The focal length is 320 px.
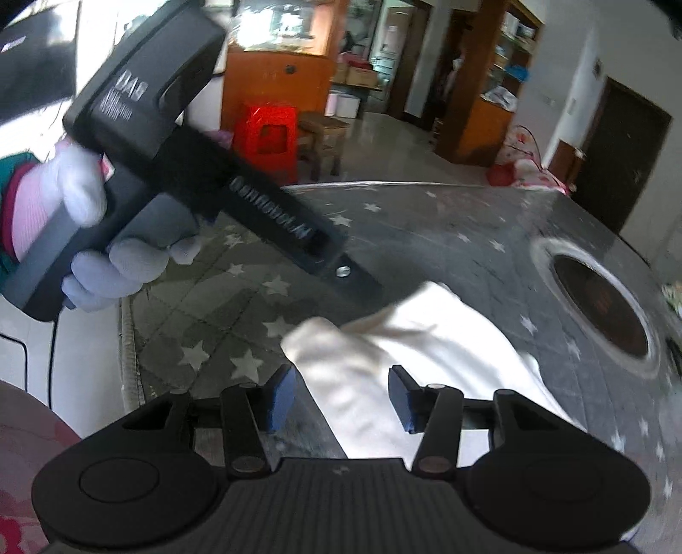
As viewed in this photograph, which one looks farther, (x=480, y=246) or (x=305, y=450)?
(x=480, y=246)

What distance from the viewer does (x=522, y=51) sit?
2.366 meters

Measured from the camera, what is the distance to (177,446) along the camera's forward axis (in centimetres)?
5.6

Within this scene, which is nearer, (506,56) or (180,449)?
(180,449)

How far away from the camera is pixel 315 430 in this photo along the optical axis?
6.41 inches

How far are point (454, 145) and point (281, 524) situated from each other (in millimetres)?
3541

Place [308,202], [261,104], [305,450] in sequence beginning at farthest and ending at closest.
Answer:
[261,104] → [308,202] → [305,450]

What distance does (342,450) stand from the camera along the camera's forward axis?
150 millimetres

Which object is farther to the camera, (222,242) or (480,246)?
(480,246)

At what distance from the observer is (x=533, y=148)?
9.243 ft

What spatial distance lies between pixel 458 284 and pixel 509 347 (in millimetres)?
91

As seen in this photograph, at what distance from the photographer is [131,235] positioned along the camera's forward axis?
128 mm

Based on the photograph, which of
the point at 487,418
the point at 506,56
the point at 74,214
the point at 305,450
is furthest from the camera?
the point at 506,56

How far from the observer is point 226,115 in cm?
160.9

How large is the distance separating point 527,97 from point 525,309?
3.795 metres

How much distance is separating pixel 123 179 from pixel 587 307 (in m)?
0.501

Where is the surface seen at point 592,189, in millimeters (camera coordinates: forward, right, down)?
(3017, 3318, -1382)

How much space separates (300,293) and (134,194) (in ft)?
0.494

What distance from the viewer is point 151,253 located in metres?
0.136

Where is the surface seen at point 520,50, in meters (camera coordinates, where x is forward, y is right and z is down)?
(2.384, 2.074, -2.818)

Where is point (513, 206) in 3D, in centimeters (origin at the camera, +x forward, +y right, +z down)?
(53.1, 33.5, -17.1)

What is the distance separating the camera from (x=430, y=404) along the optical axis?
93 millimetres

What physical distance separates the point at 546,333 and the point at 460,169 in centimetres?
311.6
